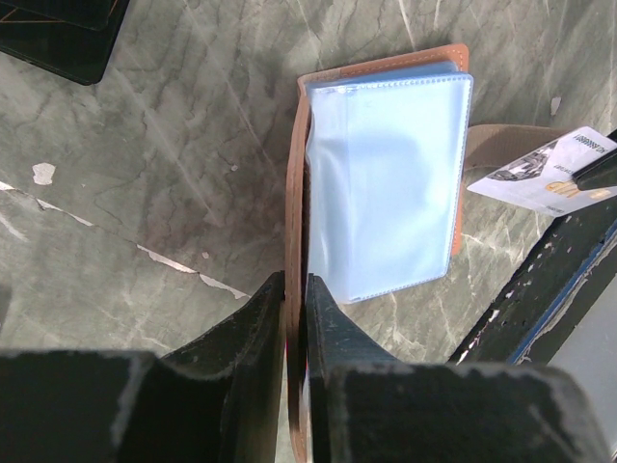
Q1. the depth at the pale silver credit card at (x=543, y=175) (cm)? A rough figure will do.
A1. 18 centimetres

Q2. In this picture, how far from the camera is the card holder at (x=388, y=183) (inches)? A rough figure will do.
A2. 7 inches

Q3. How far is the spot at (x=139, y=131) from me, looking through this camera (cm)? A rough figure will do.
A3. 14 centimetres

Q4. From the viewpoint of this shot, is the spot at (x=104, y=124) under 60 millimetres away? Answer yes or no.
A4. no

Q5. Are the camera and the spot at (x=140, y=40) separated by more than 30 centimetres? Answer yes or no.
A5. no

